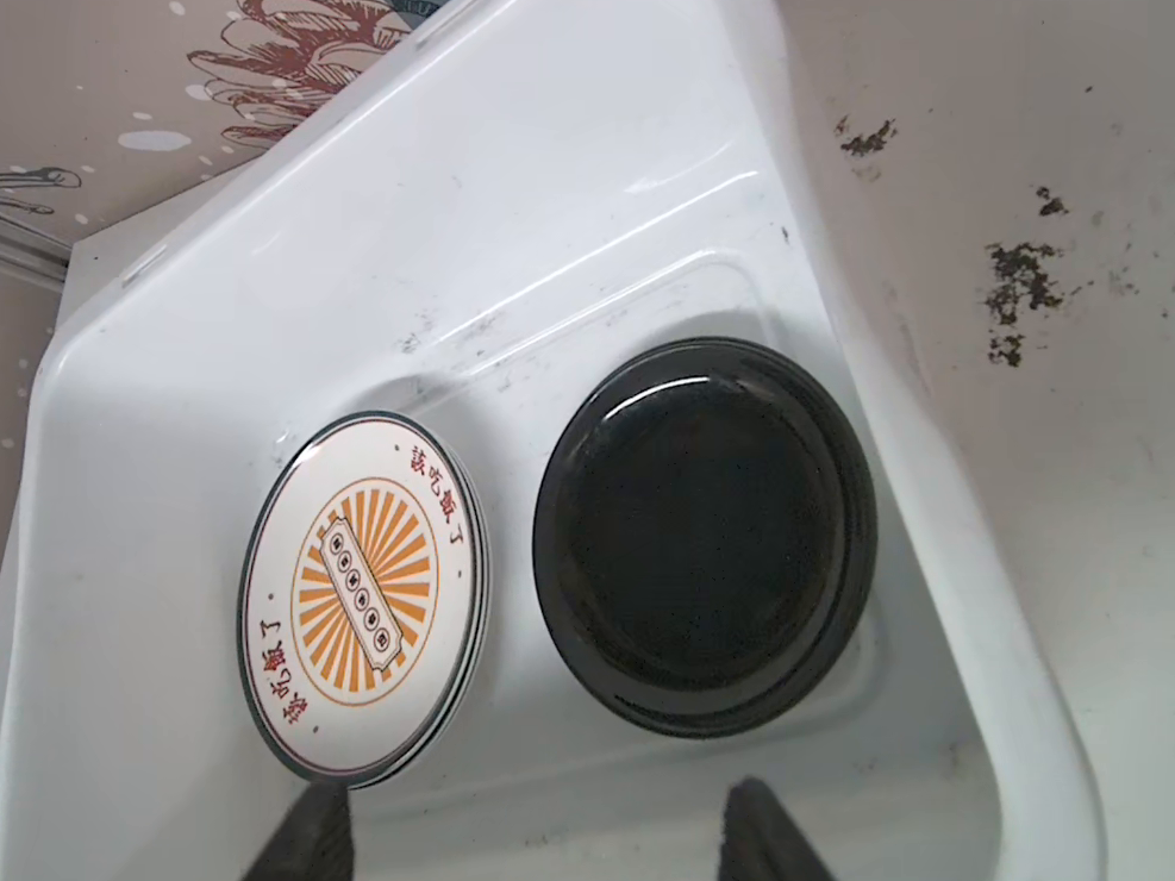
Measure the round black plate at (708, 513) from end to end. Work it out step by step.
Physical size ≈ 15.1 cm
Endpoints: (631, 720), (778, 354)
Size in pixels = √((778 − 631)² + (720 − 354)²) = 394 px
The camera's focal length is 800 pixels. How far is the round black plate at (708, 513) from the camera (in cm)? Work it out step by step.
Depth = focal length × physical size / size in pixels = 800 × 15.1 / 394 = 30.7 cm
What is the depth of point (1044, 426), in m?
0.290
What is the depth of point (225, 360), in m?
0.465
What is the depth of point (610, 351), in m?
0.405
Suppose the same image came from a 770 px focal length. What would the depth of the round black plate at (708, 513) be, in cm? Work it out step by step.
Depth = focal length × physical size / size in pixels = 770 × 15.1 / 394 = 29.5 cm
